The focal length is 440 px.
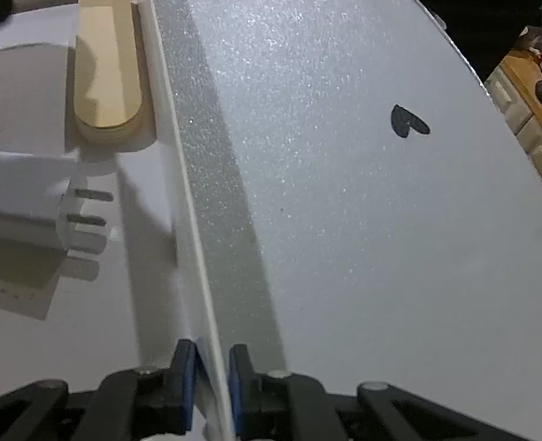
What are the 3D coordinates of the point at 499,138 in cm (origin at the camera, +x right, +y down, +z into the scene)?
(15.4, -5.5, 26.7)

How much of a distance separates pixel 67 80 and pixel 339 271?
17.7cm

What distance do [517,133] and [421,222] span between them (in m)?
1.331

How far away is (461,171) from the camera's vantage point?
0.797 feet

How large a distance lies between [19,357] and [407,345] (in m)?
0.162

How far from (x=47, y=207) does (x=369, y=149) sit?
16.3cm

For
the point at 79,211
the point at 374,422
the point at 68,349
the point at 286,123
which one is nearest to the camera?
the point at 374,422

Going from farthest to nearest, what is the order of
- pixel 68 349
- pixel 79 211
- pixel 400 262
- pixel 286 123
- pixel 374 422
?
pixel 286 123 → pixel 400 262 → pixel 79 211 → pixel 68 349 → pixel 374 422

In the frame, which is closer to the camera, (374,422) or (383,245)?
(374,422)

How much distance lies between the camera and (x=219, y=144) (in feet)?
0.710

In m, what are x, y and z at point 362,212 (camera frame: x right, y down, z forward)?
(0.045, -0.004, 0.213)

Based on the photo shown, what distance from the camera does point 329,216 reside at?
8.19 inches

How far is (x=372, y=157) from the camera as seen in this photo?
9.15 inches

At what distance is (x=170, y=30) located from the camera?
0.256 m

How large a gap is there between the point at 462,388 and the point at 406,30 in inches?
10.04

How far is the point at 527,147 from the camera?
125.7 centimetres

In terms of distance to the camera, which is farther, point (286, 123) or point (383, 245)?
point (286, 123)

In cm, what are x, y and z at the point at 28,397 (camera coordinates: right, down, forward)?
(-4.4, 3.3, 6.9)

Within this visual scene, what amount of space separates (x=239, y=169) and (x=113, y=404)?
15.1 centimetres

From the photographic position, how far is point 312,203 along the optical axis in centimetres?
21.0

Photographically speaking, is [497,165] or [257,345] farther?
[497,165]

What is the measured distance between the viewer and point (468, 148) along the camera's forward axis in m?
0.254

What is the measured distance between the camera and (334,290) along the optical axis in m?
0.189
